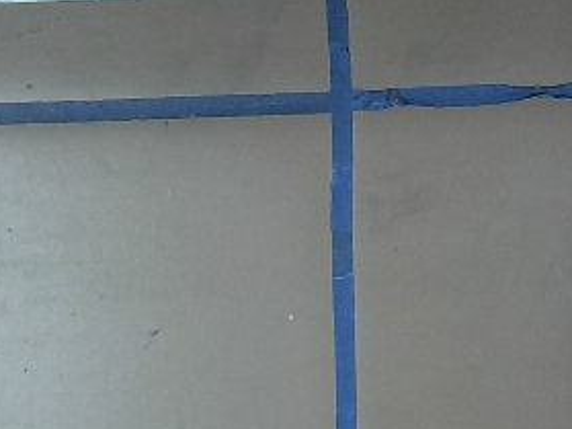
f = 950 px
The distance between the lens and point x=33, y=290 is 18.3 in.
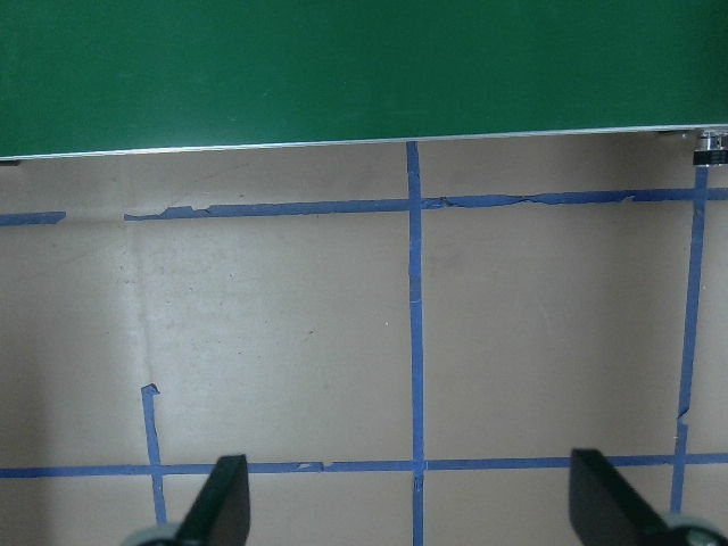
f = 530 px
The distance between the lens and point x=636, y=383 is 18.6 in.
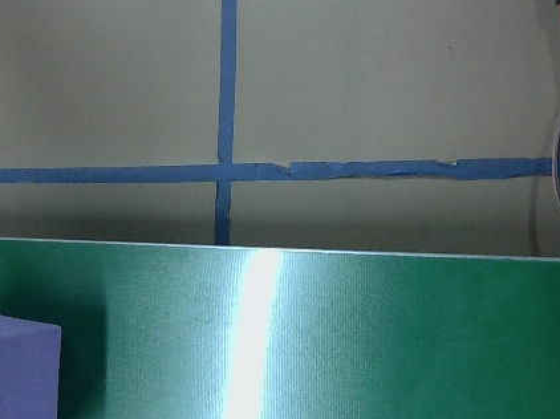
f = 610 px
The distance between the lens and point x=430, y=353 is 9.2 in.
